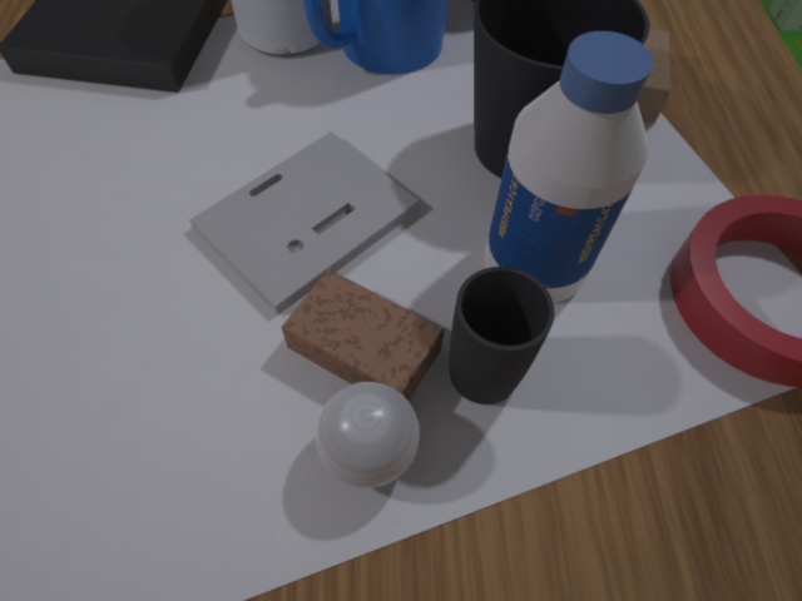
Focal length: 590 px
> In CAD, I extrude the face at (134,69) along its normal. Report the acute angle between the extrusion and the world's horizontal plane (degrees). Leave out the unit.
2
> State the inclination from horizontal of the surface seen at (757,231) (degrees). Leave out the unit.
90
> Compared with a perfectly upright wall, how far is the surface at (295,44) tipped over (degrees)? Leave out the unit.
0
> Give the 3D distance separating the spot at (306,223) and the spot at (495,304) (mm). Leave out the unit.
117
